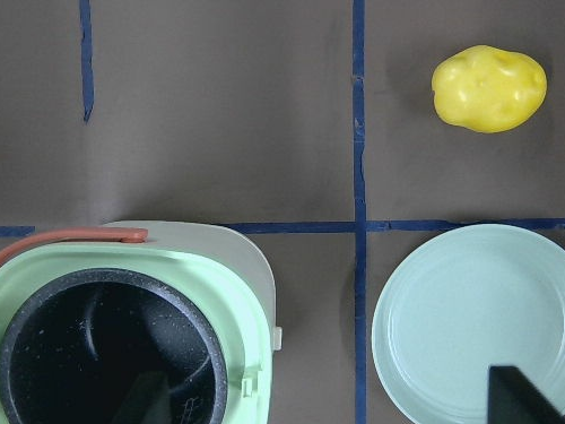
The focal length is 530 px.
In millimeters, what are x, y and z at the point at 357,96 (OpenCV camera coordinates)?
(67, -103, 464)

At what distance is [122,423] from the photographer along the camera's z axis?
0.121 metres

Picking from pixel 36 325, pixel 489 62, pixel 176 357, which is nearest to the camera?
pixel 36 325

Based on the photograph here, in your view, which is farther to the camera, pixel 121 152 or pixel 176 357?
pixel 121 152

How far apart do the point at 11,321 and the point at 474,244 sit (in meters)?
0.362

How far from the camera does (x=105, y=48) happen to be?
18.42 inches

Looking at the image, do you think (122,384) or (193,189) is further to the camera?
(193,189)

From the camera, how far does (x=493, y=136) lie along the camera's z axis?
462 mm

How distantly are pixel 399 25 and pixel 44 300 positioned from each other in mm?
353

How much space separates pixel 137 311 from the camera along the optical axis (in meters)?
0.437

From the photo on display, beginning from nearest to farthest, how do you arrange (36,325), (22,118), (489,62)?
1. (36,325)
2. (489,62)
3. (22,118)

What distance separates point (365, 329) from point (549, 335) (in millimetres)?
165

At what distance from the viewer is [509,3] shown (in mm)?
447

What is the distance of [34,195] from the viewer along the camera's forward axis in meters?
0.487

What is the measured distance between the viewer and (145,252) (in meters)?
0.316

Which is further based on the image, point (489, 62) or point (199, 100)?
point (199, 100)

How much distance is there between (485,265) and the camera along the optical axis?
47.0 cm

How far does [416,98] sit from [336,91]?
0.071 metres

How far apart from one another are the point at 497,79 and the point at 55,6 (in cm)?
38.6

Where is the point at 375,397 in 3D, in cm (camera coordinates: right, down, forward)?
(8.7, 17.3, 49.9)

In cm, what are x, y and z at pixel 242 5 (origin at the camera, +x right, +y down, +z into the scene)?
(-3.5, -18.3, 45.8)

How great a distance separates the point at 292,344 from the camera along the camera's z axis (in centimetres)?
49.6

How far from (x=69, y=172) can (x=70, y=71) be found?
91 mm
